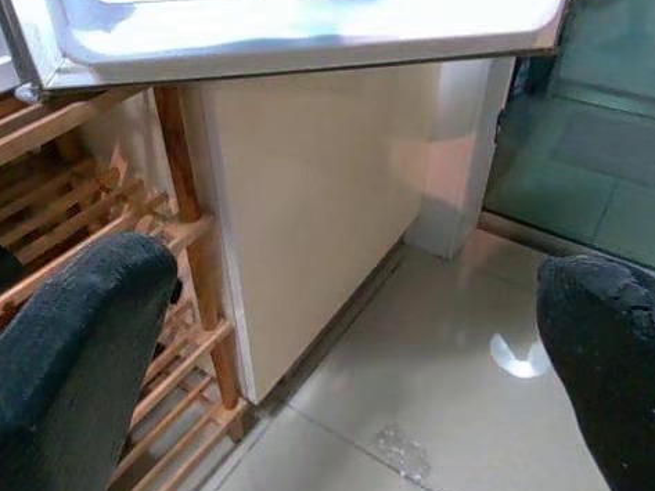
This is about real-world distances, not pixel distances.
what is distance between pixel (184, 201) and pixel (605, 246)
A rough figure will do. about 34 inches
Camera-to-pixel (212, 56) range? A rough figure will do. about 13 inches
Relative to the camera, is pixel (151, 0) nearer than pixel (197, 248)? Yes or no? yes
Is pixel (605, 246) farther from the camera than pixel (184, 201), or is it the other way around? pixel (605, 246)
